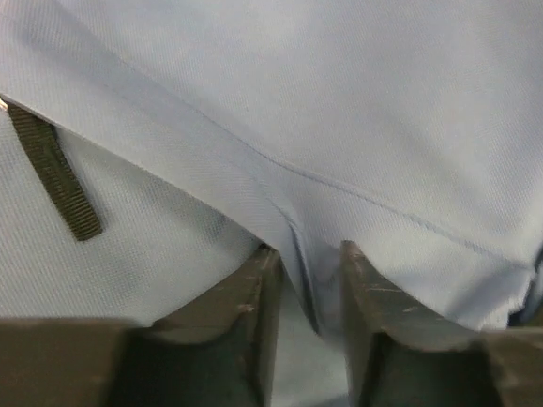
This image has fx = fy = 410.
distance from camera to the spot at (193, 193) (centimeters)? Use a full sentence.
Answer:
The spot at (193, 193) is at a depth of 15.2 cm.
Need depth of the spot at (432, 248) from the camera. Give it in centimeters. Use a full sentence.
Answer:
The spot at (432, 248) is at a depth of 15.7 cm.
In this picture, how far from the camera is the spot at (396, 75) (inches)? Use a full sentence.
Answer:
The spot at (396, 75) lies at roughly 6.9 in from the camera.
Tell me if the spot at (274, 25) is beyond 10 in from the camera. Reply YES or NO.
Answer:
NO
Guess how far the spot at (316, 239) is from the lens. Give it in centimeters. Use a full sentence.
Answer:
In camera coordinates, the spot at (316, 239) has a depth of 15.9 cm.
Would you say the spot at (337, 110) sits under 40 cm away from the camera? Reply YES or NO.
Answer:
YES
